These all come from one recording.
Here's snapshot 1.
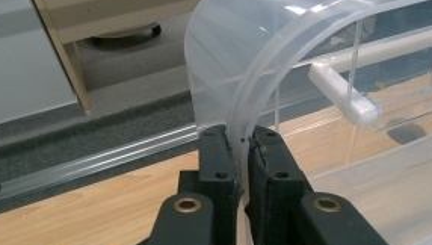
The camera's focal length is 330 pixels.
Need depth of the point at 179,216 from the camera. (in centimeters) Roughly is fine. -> 7 cm
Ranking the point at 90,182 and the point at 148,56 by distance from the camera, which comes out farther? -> The point at 148,56
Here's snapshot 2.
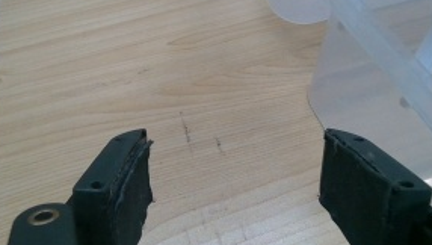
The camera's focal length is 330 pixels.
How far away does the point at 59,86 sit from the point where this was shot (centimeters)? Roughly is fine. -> 28 cm
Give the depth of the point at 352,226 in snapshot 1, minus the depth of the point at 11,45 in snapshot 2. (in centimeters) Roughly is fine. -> -25 cm
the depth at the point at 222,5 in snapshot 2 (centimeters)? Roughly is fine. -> 34 cm
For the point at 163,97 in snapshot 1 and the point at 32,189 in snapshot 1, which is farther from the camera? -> The point at 163,97 in snapshot 1
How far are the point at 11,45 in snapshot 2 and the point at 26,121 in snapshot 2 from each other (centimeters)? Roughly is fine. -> 10 cm
